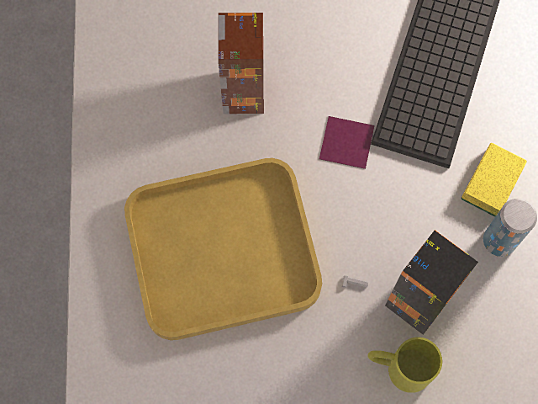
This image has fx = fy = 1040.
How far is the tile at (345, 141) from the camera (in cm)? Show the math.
Physical span ~ 7.4 cm
Edges: (324, 137), (369, 147)
Span in pixels = sqrt((369 - 324)**2 + (147 - 137)**2) = 46 px
Distance from the camera = focal length * physical span / span in pixels = 1040 * 7.4 / 46 = 167.3 cm
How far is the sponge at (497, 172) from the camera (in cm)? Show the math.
Physical span ~ 10.2 cm
Edges: (479, 208), (508, 151)
Span in pixels = sqrt((508 - 479)**2 + (208 - 151)**2) = 64 px
Distance from the camera = focal length * physical span / span in pixels = 1040 * 10.2 / 64 = 165.8 cm
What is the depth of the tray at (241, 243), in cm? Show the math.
Physical span ~ 27.0 cm
Edges: (135, 268), (308, 229)
Span in pixels = sqrt((308 - 135)**2 + (268 - 229)**2) = 177 px
Distance from the camera = focal length * physical span / span in pixels = 1040 * 27.0 / 177 = 158.6 cm
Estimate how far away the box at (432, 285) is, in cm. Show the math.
Physical span ~ 7.2 cm
Edges: (406, 265), (450, 298)
Span in pixels = sqrt((450 - 406)**2 + (298 - 265)**2) = 55 px
Distance from the camera = focal length * physical span / span in pixels = 1040 * 7.2 / 55 = 136.1 cm
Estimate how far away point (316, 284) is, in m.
1.589
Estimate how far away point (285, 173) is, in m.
1.650
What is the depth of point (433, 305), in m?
1.418
